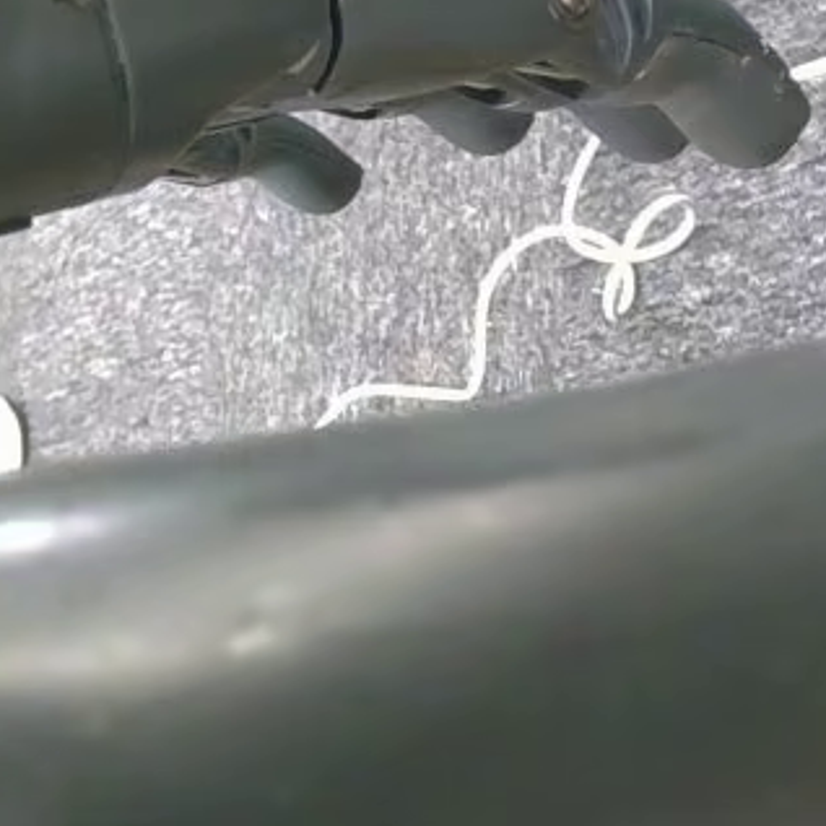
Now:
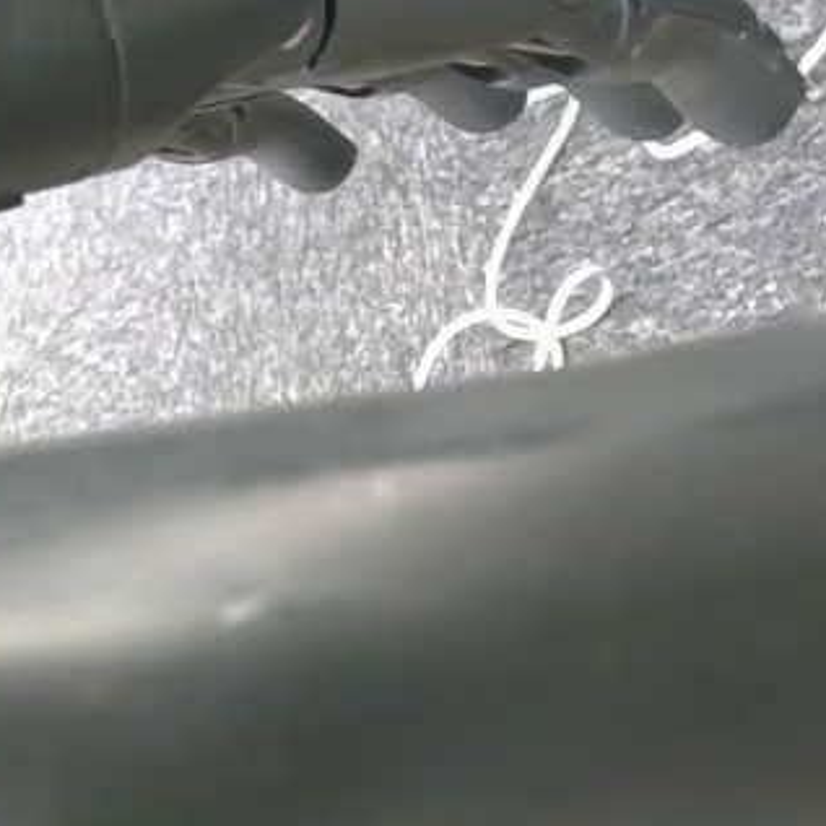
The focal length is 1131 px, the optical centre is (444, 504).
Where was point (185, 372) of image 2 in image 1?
[250, 255]
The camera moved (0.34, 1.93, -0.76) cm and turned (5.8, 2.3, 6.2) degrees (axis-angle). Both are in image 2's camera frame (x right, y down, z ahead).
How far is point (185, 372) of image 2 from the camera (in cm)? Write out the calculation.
In image 1: (250, 255)
Lens distortion: small
Without the rotation = (250, 255) rotated by (-5.8, -2.3, -6.2) degrees = (187, 396)
Disparity in y = 396 - 372 = 24 px
Pixels from centre = 396 - 504 = -108 px
Depth = (focal length * move down - pixels from centre * move ahead) / disparity = (1131 * 1.93 - (-108) * (-0.76)) / 24 = (2182.83 - 82.08) / 24 = 2100.75 / 24 = 87.5 cm
